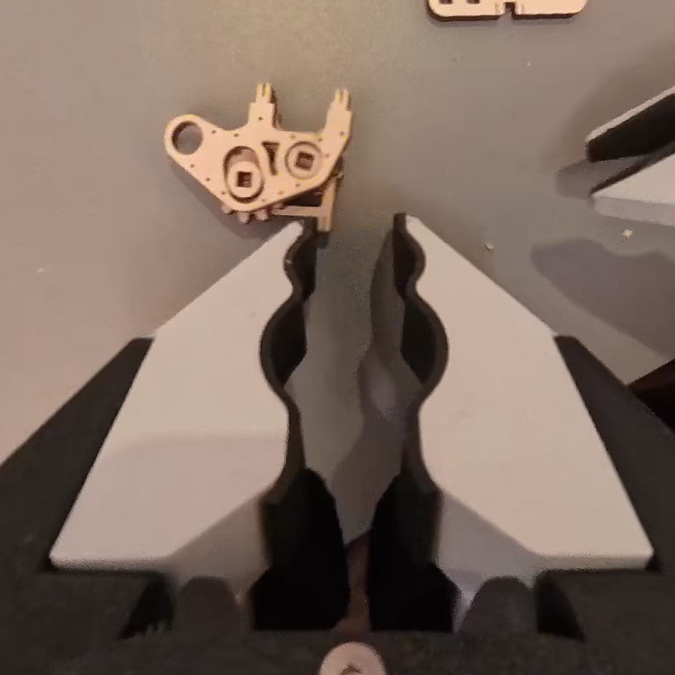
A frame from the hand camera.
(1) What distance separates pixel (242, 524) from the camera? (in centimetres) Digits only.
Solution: 7.0
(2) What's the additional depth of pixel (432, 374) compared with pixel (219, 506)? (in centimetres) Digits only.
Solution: 3.1
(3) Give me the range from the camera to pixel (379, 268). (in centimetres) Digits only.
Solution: 15.6
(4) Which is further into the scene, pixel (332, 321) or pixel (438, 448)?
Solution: pixel (332, 321)
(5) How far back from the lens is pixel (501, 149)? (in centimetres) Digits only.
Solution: 15.5
